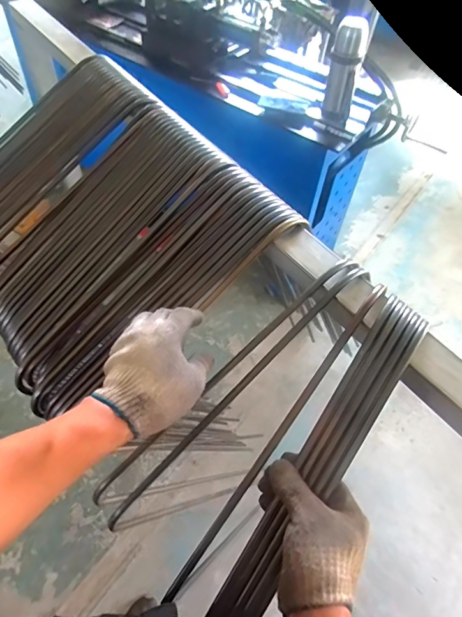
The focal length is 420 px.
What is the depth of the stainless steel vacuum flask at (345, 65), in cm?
128.9
